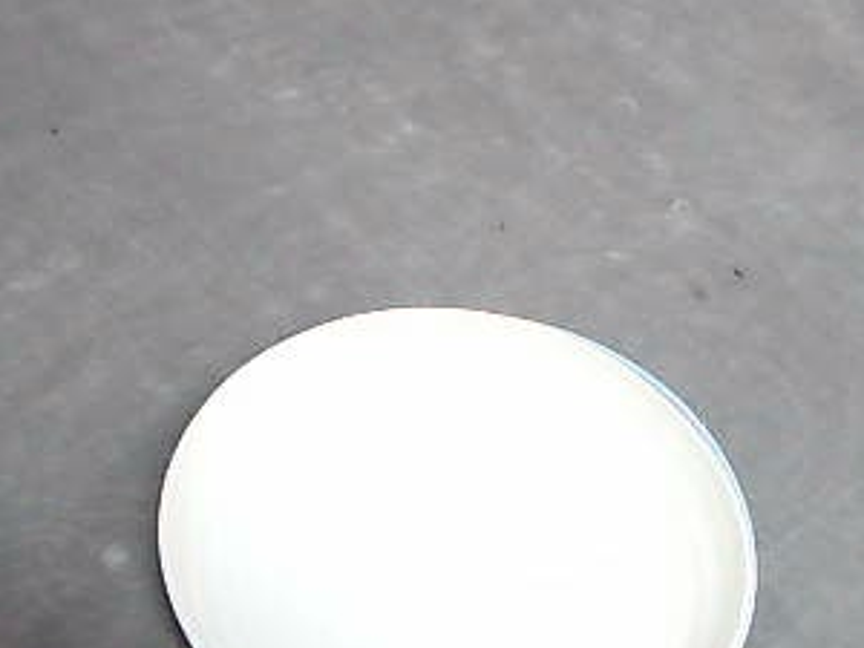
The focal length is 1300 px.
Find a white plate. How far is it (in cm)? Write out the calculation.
Location: (459, 557)
Opposite edges: (159, 516), (752, 601)
Size in the image = √((752 - 159)² + (601 - 516)²) = 599 px
True size ≈ 21.2 cm
Depth = focal length · true size / size in the image = 1300 · 21.2 / 599 = 46.0 cm
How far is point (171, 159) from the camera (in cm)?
58.2
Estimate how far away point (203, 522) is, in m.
0.46
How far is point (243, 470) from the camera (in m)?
0.48
